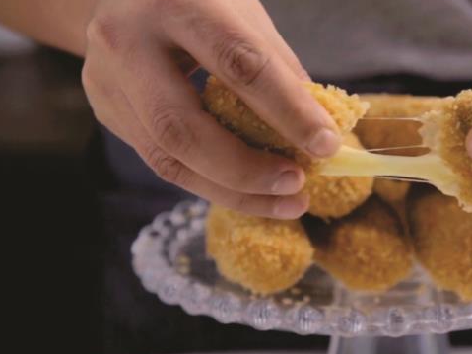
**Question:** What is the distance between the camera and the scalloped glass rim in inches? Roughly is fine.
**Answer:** 22

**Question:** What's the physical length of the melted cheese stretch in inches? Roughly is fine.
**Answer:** 2

